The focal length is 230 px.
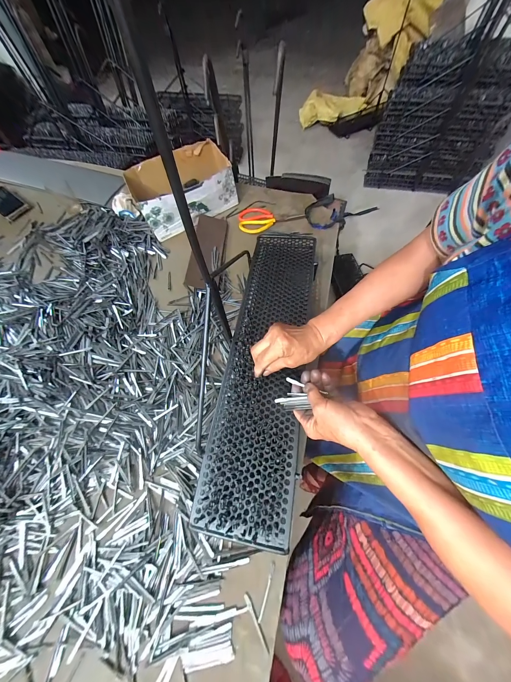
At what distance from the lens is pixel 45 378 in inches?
19.29

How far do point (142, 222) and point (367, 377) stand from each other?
0.774 m

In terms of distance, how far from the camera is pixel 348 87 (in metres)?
1.639

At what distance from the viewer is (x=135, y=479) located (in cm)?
41.9

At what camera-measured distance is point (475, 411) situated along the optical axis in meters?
0.192

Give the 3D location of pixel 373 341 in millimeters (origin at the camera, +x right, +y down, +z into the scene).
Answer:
(200, 2, 390)

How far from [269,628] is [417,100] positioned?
183.9cm

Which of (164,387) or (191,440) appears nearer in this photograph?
(191,440)

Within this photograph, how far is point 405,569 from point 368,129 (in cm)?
239.5

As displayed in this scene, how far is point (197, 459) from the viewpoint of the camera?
40.7 centimetres

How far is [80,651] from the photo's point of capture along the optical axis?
32.5 centimetres

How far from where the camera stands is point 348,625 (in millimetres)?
292

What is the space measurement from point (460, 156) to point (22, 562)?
6.972ft

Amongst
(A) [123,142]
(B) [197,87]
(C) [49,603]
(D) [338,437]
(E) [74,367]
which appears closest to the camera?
(D) [338,437]

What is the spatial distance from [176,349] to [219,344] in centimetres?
9.7

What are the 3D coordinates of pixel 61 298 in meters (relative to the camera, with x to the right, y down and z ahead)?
(-0.513, -0.113, 0.612)

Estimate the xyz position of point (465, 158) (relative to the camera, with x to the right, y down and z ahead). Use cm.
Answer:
(110.2, -95.4, 120.7)

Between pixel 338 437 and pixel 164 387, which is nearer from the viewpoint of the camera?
pixel 338 437

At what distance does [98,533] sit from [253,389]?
13.90 inches

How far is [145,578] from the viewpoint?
347 millimetres

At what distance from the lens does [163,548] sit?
0.364 m

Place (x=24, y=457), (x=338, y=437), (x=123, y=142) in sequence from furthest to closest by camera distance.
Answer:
(x=123, y=142)
(x=24, y=457)
(x=338, y=437)

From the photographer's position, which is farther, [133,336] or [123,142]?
[123,142]
